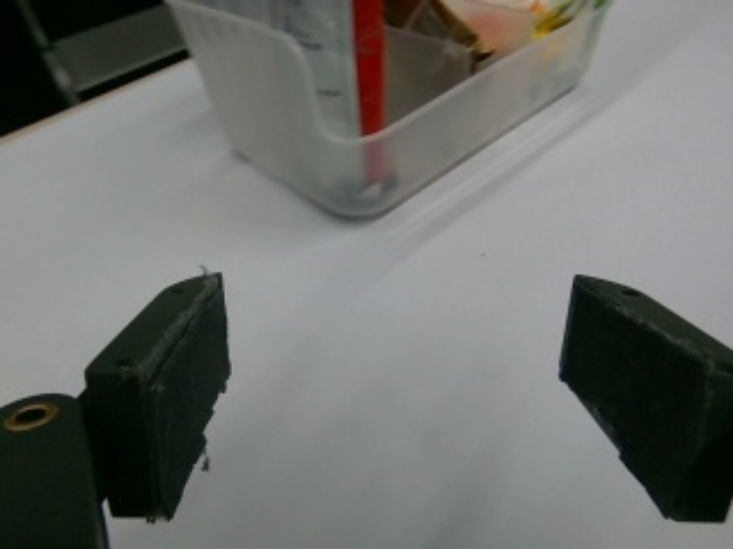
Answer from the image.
the spot at pixel (255,312) distance to camera (cm)	21.5
range the bin at (326,149) to the spot at pixel (523,293) (cm)	10.9
measured depth of the bin at (326,149) (cm)	22.8
the spot at pixel (46,51) distance to camera (cm)	136.2
the spot at pixel (697,172) camera distance (cm)	26.4
camera-to-spot at pixel (303,323) distance (cm)	20.9
the spot at pixel (85,298) depth estimate (cm)	22.9
